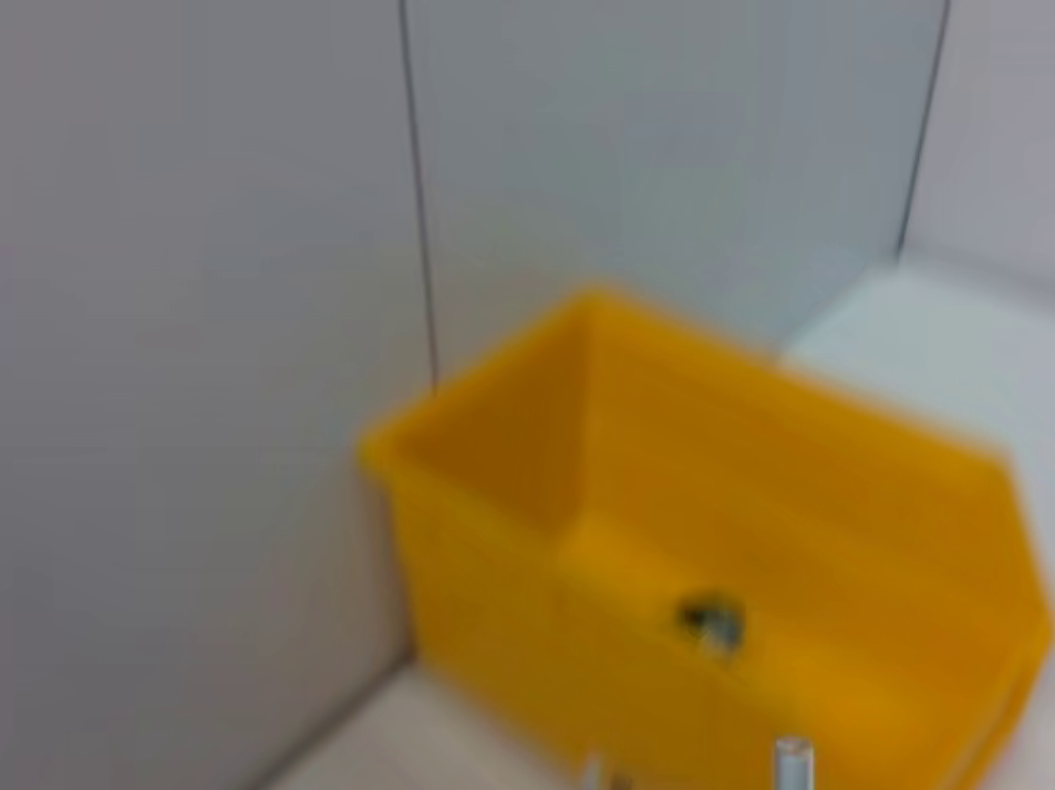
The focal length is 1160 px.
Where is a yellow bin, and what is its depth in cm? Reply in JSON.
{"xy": [622, 468], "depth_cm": 53.0}
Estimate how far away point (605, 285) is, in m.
0.52
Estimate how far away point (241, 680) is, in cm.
43.2
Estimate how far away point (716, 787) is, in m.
0.39
